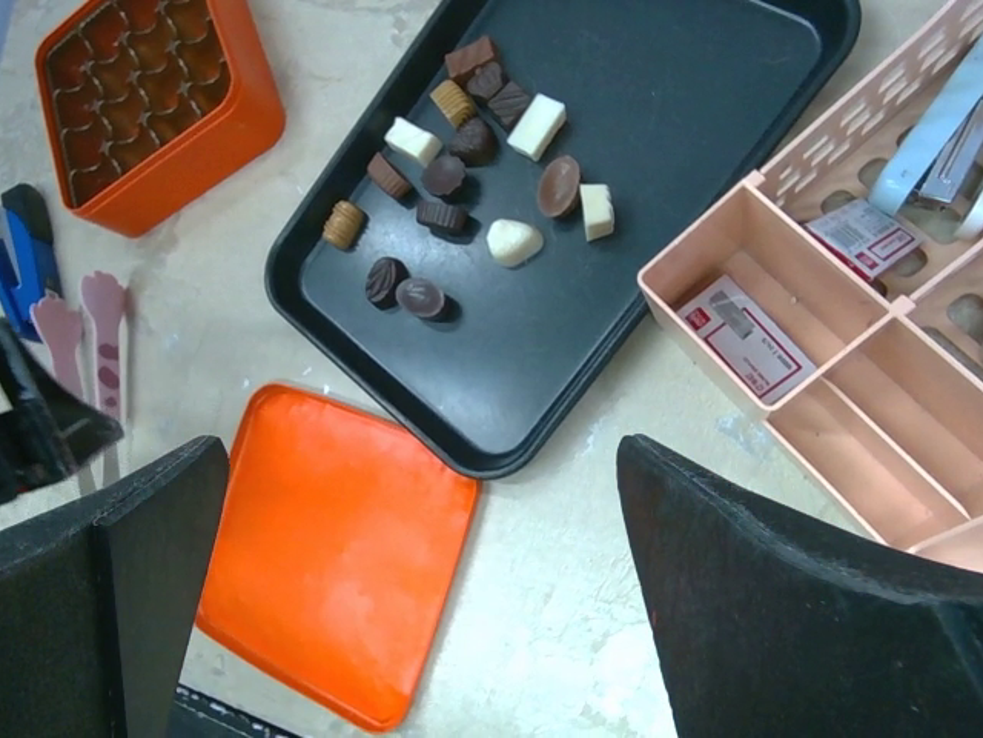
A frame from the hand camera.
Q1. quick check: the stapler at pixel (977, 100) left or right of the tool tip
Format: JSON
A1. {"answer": "right"}

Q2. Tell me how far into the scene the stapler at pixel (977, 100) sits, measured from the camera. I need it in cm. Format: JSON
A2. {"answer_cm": 31.0}

